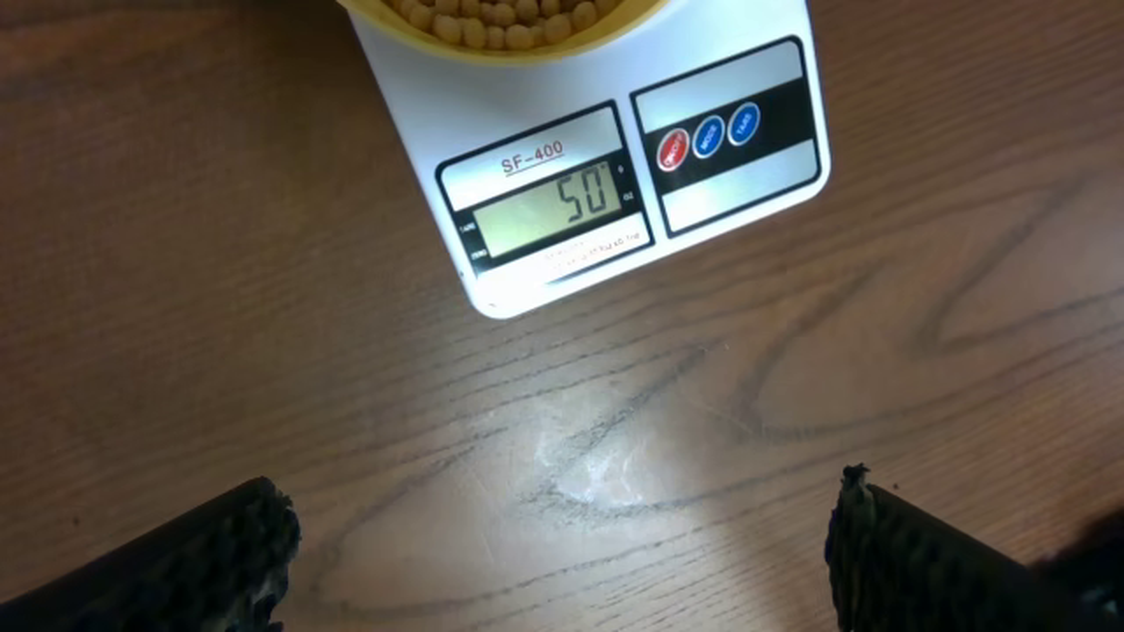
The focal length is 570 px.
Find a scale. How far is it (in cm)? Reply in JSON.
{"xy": [603, 157], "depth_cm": 20.5}
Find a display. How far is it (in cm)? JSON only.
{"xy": [564, 202], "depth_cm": 20.7}
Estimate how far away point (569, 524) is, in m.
0.26
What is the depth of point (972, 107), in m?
0.25
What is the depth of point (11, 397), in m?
0.21
